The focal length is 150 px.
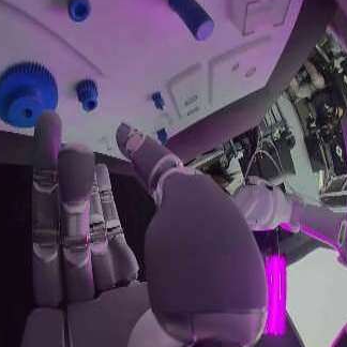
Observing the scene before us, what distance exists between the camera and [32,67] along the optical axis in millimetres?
70

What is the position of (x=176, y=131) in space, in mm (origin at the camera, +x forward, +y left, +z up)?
(361, -8, 84)

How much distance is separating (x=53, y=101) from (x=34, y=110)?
0.019 m

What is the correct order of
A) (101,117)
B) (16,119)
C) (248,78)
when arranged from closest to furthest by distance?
(16,119) → (101,117) → (248,78)

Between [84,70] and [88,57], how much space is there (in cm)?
1.3

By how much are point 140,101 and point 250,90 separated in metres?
0.263

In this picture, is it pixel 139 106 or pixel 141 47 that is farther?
pixel 139 106

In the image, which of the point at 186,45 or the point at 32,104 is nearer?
the point at 32,104

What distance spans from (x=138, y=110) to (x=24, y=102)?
0.540ft

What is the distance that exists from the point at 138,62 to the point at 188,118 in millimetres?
195

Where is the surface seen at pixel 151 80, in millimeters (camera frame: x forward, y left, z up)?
(178, 25, 98)

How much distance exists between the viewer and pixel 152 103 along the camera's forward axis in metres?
0.221

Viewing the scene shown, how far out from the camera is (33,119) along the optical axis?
0.089 metres

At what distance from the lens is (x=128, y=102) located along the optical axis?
0.628 ft

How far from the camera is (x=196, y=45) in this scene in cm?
15.4

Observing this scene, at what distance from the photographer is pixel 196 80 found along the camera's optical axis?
0.691 ft

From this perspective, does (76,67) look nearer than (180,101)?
Yes

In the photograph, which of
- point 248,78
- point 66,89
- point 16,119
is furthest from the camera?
point 248,78

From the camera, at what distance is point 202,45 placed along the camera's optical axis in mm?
157

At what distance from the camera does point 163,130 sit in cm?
31.6

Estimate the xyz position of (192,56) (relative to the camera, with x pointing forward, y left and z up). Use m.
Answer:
(0.168, -0.029, 0.120)

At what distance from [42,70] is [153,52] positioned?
4.25 inches

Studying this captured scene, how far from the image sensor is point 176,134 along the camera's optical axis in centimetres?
37.7
